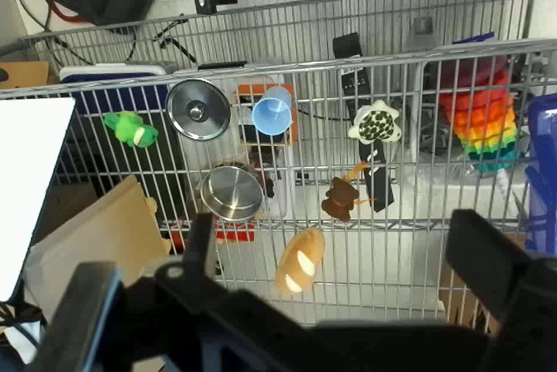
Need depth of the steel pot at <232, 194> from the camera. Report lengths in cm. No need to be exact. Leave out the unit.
64
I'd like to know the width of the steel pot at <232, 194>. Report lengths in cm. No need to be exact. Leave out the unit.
9
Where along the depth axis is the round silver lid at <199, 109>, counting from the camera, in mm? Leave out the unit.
594
